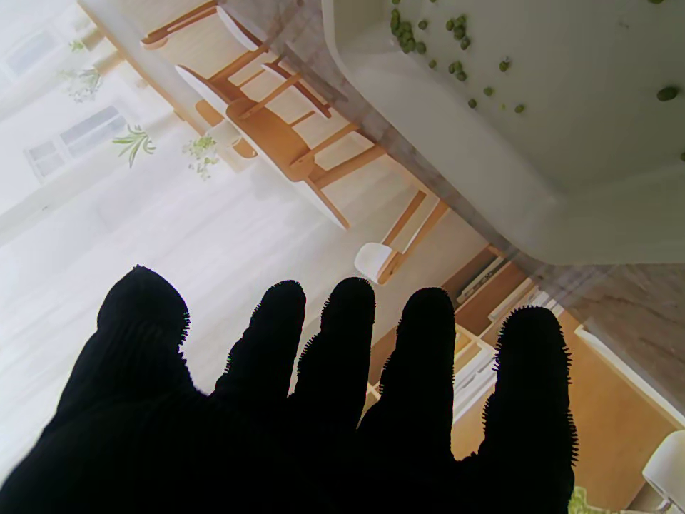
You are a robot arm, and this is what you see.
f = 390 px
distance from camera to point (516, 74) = 23.0 centimeters.
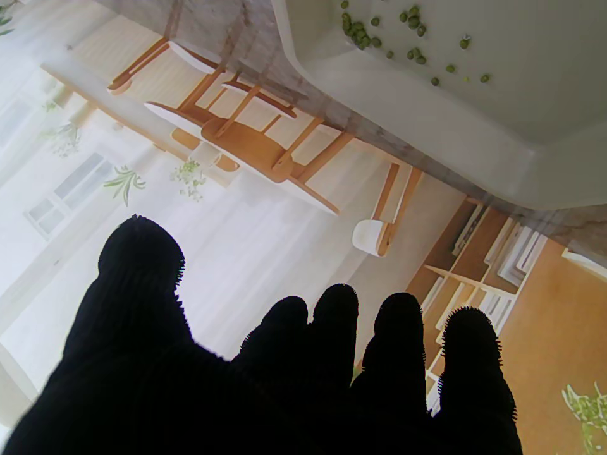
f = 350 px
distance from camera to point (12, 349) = 46.6 centimeters.
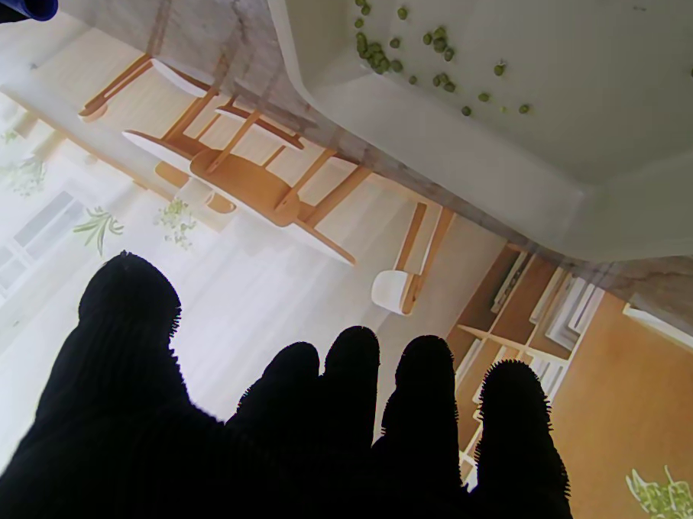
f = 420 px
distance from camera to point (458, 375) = 42.2 centimeters.
